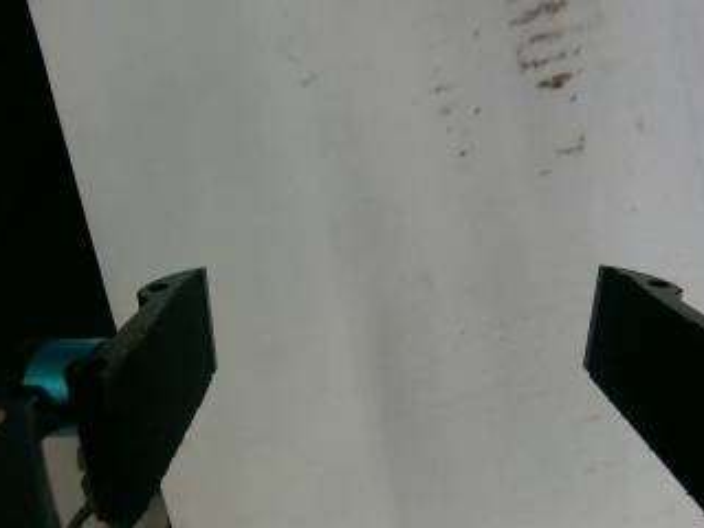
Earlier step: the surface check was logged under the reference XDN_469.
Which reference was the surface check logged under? XDN_469
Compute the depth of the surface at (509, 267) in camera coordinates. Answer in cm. 23.5cm.
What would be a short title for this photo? Robot gripper over a marked pale surface
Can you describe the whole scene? Two dark gripper fingers reach in from the left and right over a pale, whitish surface. The surface has brown marks and specks toward the upper right, and nothing is resting on it between the fingers. A black area runs along the left edge, with a shiny teal part near the lower left.
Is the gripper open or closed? Open
